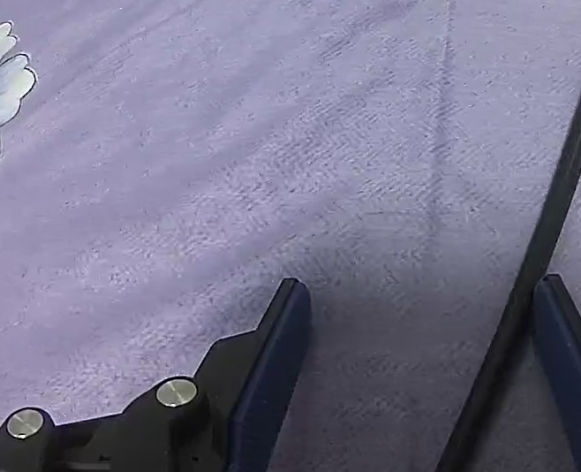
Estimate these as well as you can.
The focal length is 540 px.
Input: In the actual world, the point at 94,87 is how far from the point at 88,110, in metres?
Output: About 0.011 metres apart.
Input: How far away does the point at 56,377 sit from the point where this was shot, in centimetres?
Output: It's roughly 13.6 centimetres from the lens.
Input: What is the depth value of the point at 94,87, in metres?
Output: I'd estimate 0.187 metres.
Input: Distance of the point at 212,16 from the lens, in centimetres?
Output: Depth: 19.4 centimetres.
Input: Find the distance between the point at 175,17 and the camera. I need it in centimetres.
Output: The point at 175,17 sits about 19.8 centimetres away.
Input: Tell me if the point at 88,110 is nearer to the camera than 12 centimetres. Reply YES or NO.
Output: NO.
